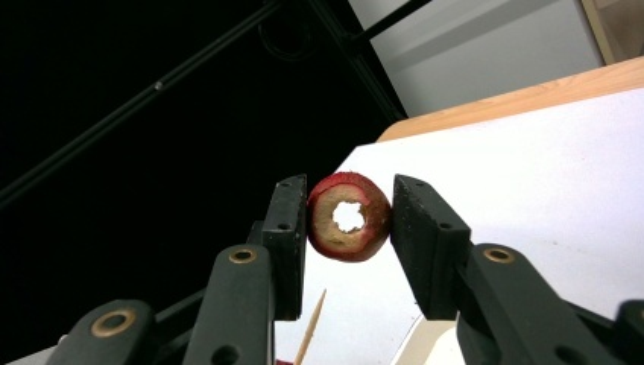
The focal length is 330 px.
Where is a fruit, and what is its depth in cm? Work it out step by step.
Location: (351, 247)
Edge pixels: (349, 172), (349, 260)
Size in the image = 260 - 172 = 88 px
Actual size ~ 2.4 cm
Distance = focal length * actual size / size in the image = 330 * 2.4 / 88 = 9.0 cm
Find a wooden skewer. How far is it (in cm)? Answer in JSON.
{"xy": [321, 300], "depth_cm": 33.1}
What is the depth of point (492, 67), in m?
1.41
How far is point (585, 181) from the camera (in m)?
0.24
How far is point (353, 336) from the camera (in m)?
0.27
